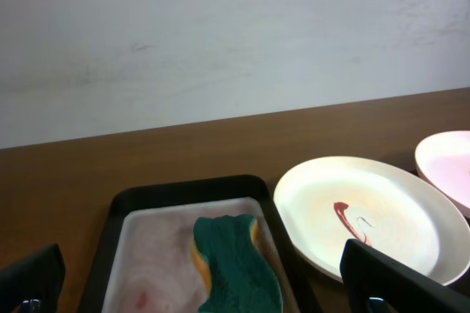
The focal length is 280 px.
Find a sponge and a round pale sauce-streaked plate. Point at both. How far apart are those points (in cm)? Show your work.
Sponge: at (235, 270), depth: about 24.8 cm
Round pale sauce-streaked plate: at (345, 196), depth: about 34.4 cm
Difference in the image plane: about 15.5 cm
Depth difference = 34.4 - 24.8 = 9.6 cm
Distance = sqrt(difference in the image plane^2 + depth difference^2) = sqrt(15.5^2 + 9.6^2) = 18.2 cm
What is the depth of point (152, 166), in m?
0.48
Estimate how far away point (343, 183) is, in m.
0.36
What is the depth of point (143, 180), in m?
0.45
